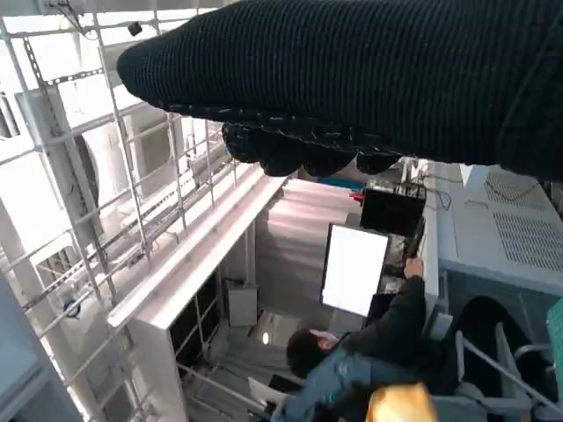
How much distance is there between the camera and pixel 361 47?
0.059 metres

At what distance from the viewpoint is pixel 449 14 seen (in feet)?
0.178

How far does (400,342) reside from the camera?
3.687 feet

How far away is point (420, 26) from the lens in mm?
55

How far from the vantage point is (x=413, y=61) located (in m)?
0.056

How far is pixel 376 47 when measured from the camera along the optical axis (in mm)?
58

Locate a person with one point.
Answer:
(369, 352)

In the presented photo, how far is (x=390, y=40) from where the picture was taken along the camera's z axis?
0.057 metres
